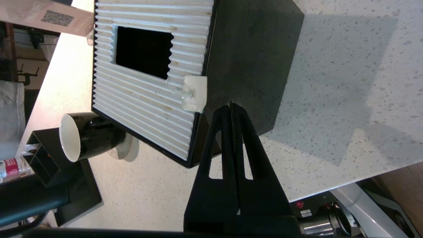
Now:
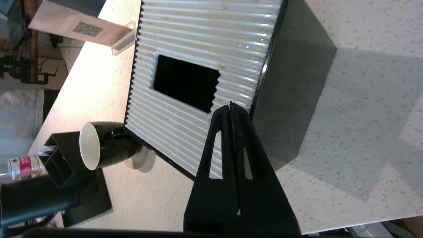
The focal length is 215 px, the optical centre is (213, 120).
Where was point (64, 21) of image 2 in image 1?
[29, 9]
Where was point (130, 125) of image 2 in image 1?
[97, 105]
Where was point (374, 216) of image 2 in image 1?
[346, 178]
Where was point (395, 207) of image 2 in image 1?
[365, 167]
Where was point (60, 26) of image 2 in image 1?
[26, 15]
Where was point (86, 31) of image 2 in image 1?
[56, 21]
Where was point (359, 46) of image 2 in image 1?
[323, 11]
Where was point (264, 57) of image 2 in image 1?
[211, 11]
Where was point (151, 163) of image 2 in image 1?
[135, 152]
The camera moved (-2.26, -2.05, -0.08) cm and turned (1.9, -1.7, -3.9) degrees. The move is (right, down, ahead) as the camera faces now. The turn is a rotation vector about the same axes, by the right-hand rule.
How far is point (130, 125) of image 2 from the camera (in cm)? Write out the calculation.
Match in image 1: (97, 105)
Lens distortion: small
Corrected for the turn = (97, 105) rotated by (-1.9, 1.7, 3.9) degrees = (106, 105)
Shift in x = 106 - 130 = -24 px
Pixels from centre = 106 - 213 = -107 px
Depth = (focal length * move right - pixels from centre * move ahead) / shift = (215 * (-2.26) - (-107) * (-0.08)) / (-24) = (-485.9 - 8.56) / (-24) = -494.46 / (-24) = 20.6 cm
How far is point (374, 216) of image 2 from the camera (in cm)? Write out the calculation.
Match in image 1: (346, 178)
Lens distortion: small
Corrected for the turn = (346, 178) rotated by (-1.9, 1.7, 3.9) degrees = (352, 196)
Shift in x = 352 - 374 = -22 px
Pixels from centre = 352 - 213 = 139 px
Depth = (focal length * move right - pixels from centre * move ahead) / shift = (215 * (-2.26) - 139 * (-0.08)) / (-22) = (-485.9 - (-11.12)) / (-22) = -474.78 / (-22) = 21.6 cm
